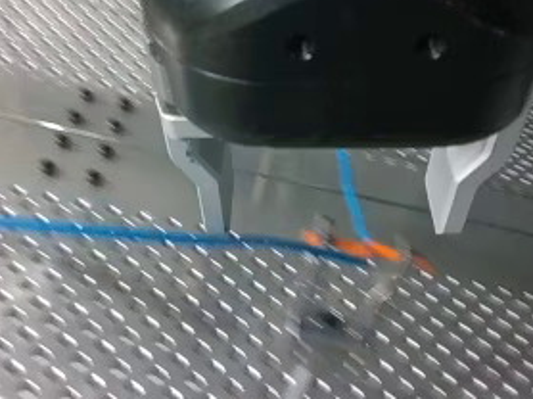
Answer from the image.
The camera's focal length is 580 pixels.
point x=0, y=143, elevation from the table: 0.0 inches
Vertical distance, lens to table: 11.4 inches
